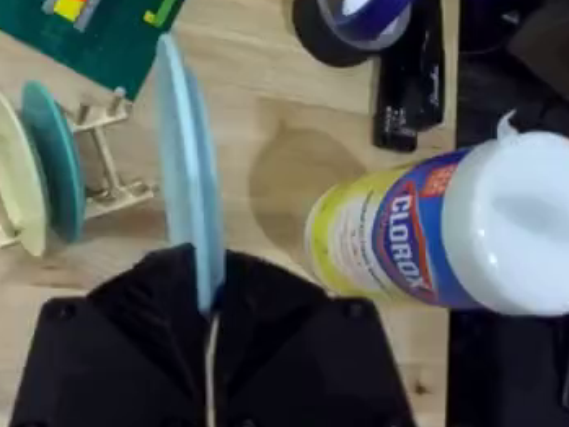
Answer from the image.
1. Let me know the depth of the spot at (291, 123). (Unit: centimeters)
The depth is 54.7 centimeters.
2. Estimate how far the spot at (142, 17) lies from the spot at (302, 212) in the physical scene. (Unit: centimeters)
Approximately 21.9 centimeters.
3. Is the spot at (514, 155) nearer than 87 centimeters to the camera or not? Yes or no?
Yes
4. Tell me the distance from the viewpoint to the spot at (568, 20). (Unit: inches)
About 60.1 inches.
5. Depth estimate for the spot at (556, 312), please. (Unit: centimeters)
Around 36.5 centimeters.
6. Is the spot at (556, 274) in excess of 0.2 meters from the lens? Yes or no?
Yes
